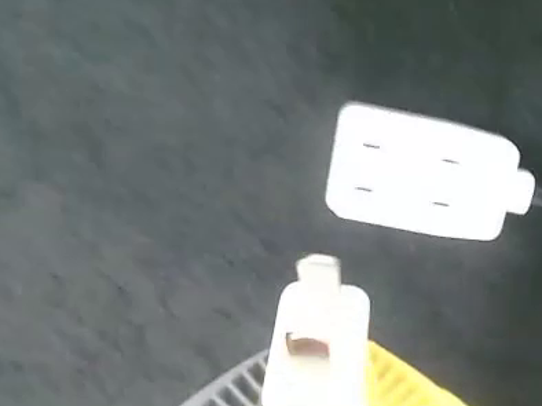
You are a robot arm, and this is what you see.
[request] From this photo, how wide is the white outlet block? [cm] Tell me briefly.
[reply] 3.1cm, roughly.
[request] In the actual world, the black table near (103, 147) is how far from the white outlet block near (421, 191)? [cm] Tell me briefly.
[reply] approx 9.6cm
[request] Along whichever side is longest, how long is the white outlet block? [cm] Tell me briefly.
[reply] About 6.0cm, I think.
